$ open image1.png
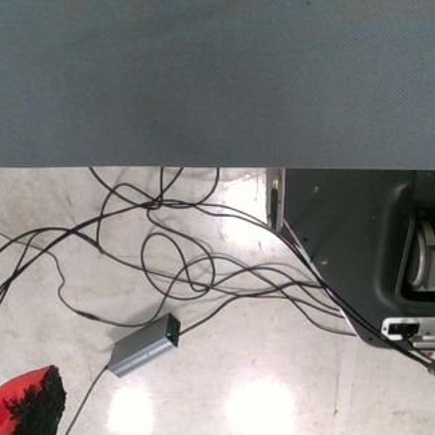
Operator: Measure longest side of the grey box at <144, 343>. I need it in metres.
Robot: 0.23 m
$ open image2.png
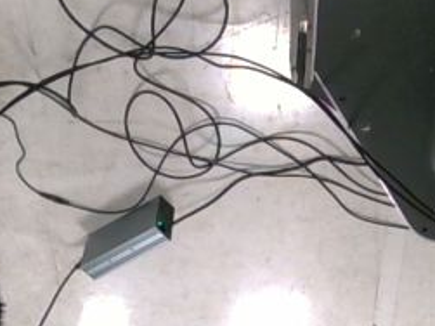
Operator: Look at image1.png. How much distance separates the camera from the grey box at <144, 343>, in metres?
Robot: 1.39 m
